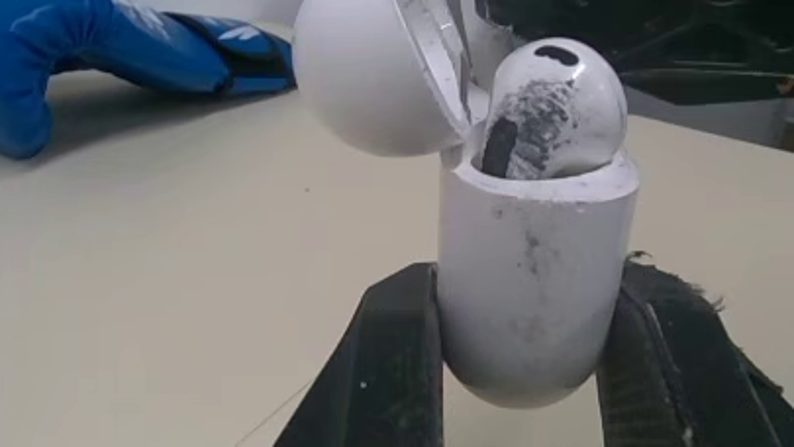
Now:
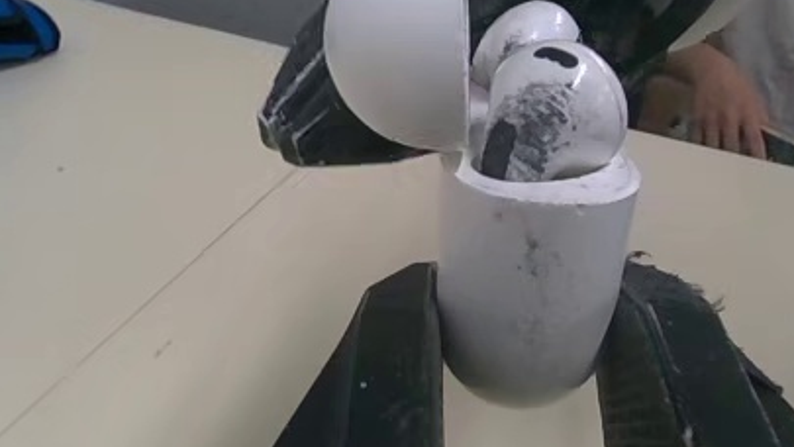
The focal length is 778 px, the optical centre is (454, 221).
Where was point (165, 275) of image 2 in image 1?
hidden
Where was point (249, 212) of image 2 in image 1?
hidden
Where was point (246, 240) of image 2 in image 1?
hidden
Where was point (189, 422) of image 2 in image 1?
out of view
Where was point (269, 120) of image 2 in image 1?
moved
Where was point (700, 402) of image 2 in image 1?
on the gripper
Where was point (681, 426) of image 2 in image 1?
on the gripper
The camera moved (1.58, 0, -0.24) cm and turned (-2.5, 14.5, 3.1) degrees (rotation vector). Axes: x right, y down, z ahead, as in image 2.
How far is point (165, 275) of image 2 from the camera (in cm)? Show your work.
In image 1: hidden, so can't triangulate
Estimated depth ≈ 32.2 cm
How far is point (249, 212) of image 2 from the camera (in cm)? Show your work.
In image 1: hidden, so can't triangulate
Estimated depth ≈ 37.7 cm
